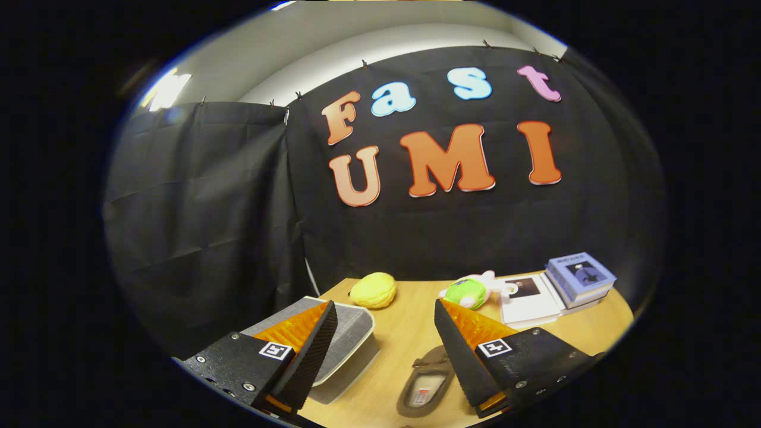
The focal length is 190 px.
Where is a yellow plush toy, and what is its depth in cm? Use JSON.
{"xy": [373, 289], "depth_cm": 59.4}
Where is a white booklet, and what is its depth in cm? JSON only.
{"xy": [529, 299], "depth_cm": 39.7}
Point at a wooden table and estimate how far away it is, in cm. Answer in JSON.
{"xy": [411, 333], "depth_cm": 44.8}
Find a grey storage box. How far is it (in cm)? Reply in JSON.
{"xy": [351, 333], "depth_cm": 29.5}
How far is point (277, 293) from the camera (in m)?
0.890
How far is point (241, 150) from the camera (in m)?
0.883
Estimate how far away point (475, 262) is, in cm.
75.3
